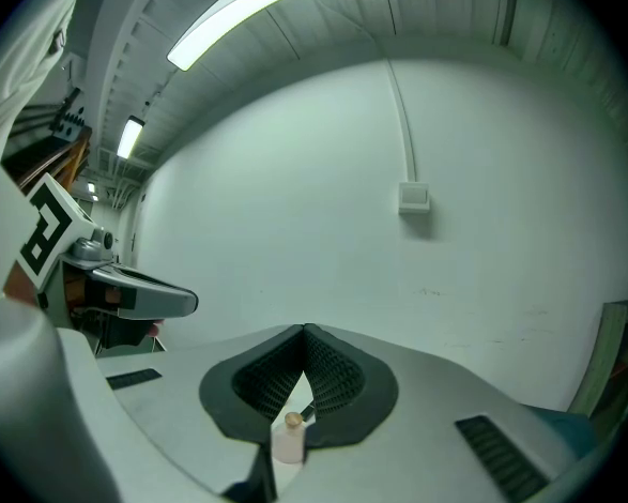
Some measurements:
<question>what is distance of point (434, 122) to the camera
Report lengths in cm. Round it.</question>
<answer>42</answer>
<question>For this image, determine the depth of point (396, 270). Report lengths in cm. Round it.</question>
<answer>45</answer>
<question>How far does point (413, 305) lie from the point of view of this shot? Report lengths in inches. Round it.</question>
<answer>17</answer>
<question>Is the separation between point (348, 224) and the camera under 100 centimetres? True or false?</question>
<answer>true</answer>
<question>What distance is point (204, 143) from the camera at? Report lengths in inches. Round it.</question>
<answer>41</answer>
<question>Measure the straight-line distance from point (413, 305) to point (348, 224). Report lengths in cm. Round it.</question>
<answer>32</answer>
